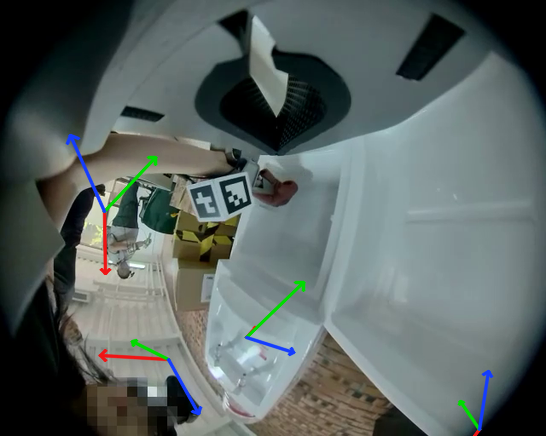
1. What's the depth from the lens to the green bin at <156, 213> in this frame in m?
approx. 1.43 m
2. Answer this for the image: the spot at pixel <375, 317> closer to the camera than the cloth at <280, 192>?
yes
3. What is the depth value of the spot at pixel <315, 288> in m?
approx. 0.20 m
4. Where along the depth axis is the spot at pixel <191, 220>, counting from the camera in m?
approx. 0.55 m
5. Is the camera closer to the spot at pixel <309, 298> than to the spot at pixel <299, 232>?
yes
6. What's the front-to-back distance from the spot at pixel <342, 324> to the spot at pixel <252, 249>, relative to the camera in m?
approx. 0.25 m
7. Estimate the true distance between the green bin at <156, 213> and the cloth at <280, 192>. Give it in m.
approx. 1.97 m
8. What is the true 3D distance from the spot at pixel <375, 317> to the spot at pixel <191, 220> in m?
approx. 0.68 m
